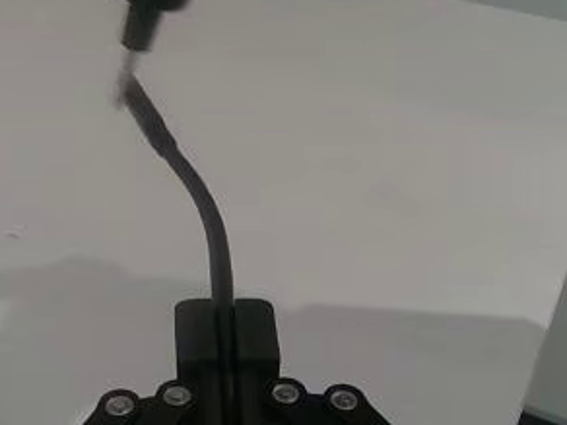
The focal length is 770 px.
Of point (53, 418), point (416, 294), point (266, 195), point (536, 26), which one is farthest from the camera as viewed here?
point (536, 26)

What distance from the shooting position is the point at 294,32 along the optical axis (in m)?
0.605

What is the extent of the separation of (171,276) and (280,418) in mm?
214

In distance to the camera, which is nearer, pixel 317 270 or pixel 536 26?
pixel 317 270

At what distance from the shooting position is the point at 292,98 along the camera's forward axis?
0.513 metres

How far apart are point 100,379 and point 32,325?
46 mm

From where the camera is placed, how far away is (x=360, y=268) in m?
0.370

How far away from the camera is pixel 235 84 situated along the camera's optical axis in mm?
524

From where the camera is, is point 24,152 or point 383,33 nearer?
point 24,152

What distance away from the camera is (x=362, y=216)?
40.5 centimetres

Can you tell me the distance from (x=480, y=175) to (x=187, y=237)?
17.4cm

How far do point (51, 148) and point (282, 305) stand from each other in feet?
0.606

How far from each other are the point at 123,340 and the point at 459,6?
18.88 inches

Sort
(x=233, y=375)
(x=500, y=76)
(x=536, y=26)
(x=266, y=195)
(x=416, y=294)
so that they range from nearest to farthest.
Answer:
(x=233, y=375)
(x=416, y=294)
(x=266, y=195)
(x=500, y=76)
(x=536, y=26)

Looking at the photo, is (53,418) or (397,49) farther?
(397,49)

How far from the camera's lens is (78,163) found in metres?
0.429

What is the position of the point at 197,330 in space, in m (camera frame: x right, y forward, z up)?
(-0.019, 0.163, -0.026)

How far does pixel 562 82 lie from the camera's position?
560 mm

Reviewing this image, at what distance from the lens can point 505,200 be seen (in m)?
0.425

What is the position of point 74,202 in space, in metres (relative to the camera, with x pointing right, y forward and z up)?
(-0.111, 0.398, 0.005)

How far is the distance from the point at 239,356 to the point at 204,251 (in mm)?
216

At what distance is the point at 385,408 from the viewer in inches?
11.78

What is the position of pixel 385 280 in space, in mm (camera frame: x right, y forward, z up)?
(47, 363, -32)
